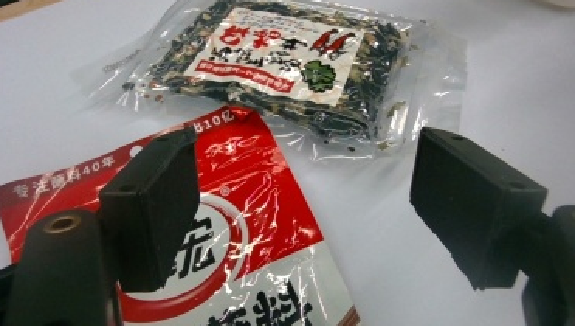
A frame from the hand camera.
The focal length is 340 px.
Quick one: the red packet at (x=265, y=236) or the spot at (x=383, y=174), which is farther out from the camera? The spot at (x=383, y=174)
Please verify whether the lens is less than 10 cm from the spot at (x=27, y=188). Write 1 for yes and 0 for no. 0
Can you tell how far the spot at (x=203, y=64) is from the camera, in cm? Approx. 25.9 cm
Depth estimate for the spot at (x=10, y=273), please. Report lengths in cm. Approx. 6.5 cm
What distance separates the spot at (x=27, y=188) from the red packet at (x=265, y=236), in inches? Approx. 5.4 in
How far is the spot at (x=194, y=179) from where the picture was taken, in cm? Approx. 10.7 cm
